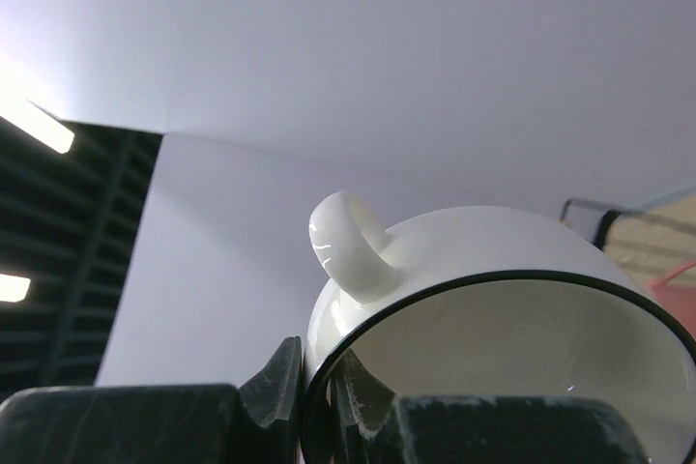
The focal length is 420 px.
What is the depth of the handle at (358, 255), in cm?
10.7
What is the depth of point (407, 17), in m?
0.422
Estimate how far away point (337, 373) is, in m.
0.102
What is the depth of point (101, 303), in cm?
238.5
